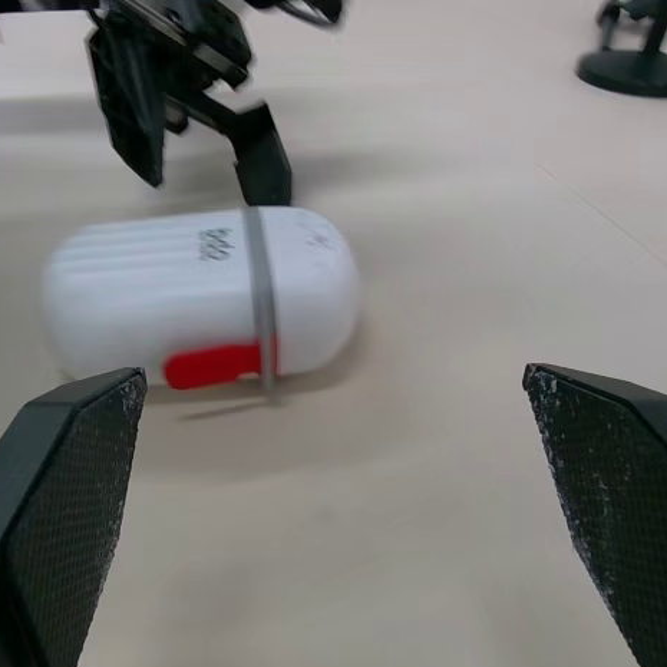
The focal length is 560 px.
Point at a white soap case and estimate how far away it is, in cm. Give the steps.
Pixel: (210, 297)
Edge pixels: (45, 314), (356, 285)
Span in pixels = √((356 − 45)² + (314 − 285)²) = 312 px
Physical span ≈ 10.3 cm
Distance from the camera = focal length × physical span ÷ span in pixels = 560 × 10.3 ÷ 312 = 18.5 cm
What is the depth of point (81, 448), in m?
0.073
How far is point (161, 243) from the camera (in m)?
0.194
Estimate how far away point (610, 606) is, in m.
0.078
